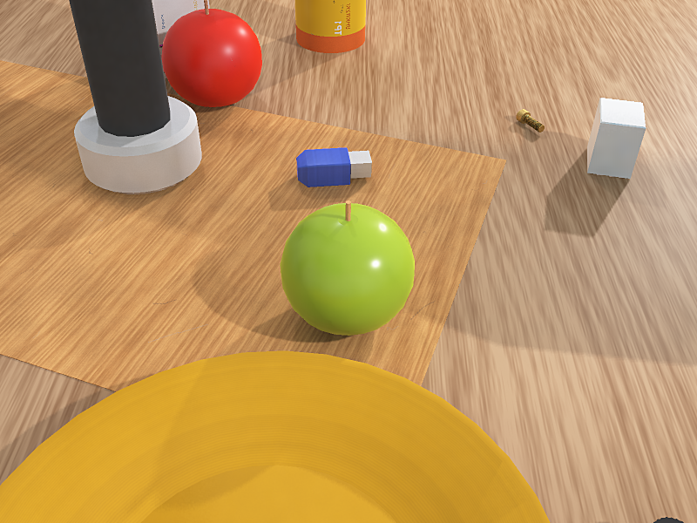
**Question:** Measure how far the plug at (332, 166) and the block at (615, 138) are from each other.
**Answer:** about 18.4 cm

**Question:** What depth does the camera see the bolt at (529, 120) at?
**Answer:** about 53.4 cm

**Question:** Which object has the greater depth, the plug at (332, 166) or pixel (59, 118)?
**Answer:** pixel (59, 118)

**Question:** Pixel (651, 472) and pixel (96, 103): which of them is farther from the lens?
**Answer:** pixel (96, 103)

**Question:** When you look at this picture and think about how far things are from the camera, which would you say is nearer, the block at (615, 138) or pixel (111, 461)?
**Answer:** pixel (111, 461)

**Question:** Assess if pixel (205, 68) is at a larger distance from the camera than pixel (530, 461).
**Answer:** yep

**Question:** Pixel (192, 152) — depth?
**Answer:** about 47.5 cm

